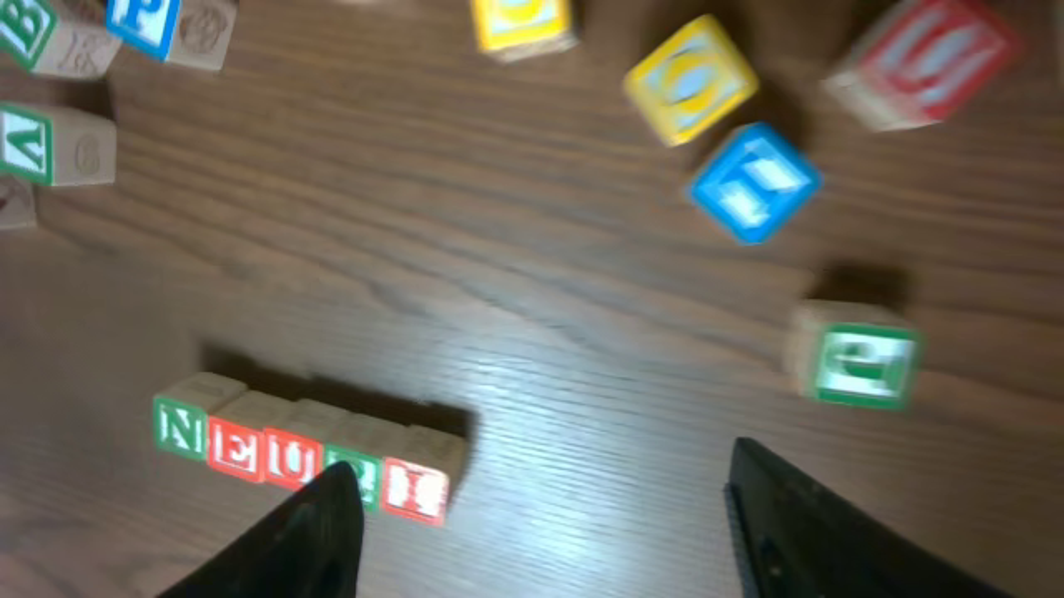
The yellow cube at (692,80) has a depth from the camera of 17.6 centimetres.
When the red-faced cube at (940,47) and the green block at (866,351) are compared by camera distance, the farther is the green block.
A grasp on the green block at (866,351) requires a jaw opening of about 3.3 centimetres.
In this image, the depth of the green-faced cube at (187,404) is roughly 25.8 centimetres.
